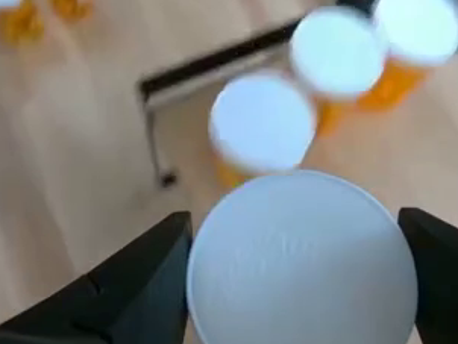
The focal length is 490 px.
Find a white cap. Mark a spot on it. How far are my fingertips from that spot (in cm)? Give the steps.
Where the fingertips would meet: pixel (301, 228), depth ~ 10.9 cm
White cap: pixel (340, 47), depth ~ 22.5 cm
Ahead = object depth - fingertip depth = 22.5 - 10.9 = 11.6 cm
Right of the fingertips ~ 2.9 cm
Down from the fingertips ~ -6.3 cm
Straight-line distance = sqrt(ahead**2 + right**2 + down**2) = sqrt(11.6**2 + 2.9**2 + (-6.3)**2) = 13.5 cm
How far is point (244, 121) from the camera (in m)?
0.21
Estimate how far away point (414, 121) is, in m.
0.28
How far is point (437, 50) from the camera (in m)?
0.23
